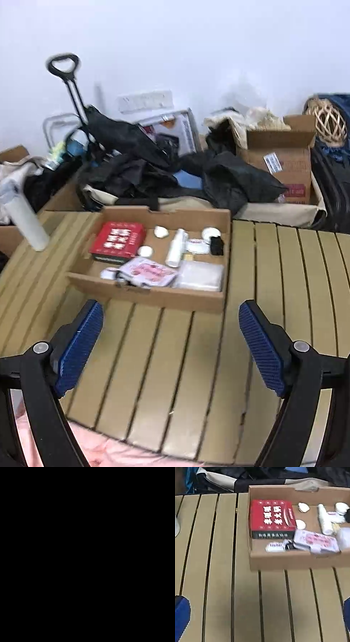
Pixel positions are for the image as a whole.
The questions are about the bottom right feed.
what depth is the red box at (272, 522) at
around 18.4in
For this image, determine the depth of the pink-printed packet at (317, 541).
around 17.5in
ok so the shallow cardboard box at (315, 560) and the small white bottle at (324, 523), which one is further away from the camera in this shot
the small white bottle
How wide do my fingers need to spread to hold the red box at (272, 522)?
around 4.4in
